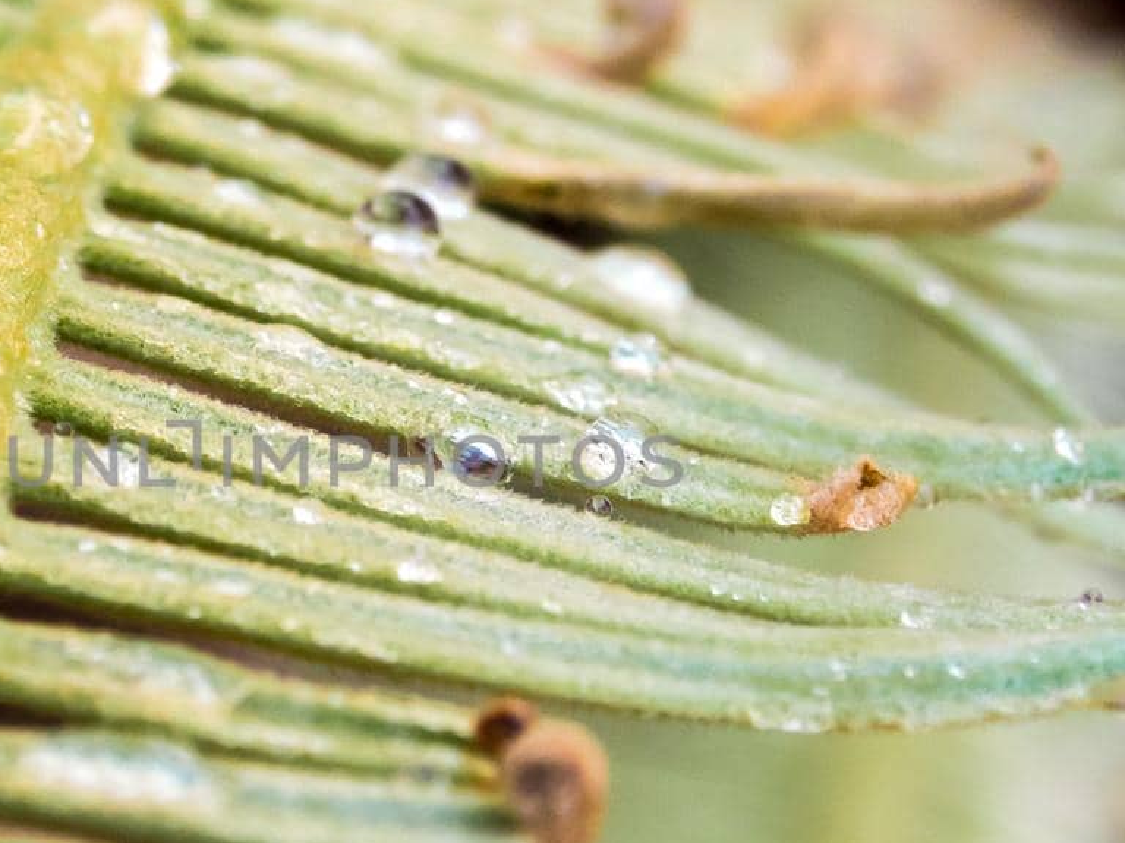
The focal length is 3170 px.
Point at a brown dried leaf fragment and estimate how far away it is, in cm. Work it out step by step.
Pixel: (758, 196)
Opposite edges: (476, 188), (1039, 202)
Size in the image = √((1039 − 476)² + (202 − 188)²) = 563 px
Physical size ≈ 3.5 cm
Depth = focal length × physical size / size in the image = 3170 × 3.5 / 563 = 19.7 cm
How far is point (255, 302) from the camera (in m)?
0.176
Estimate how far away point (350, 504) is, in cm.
16.6
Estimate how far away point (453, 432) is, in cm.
17.2
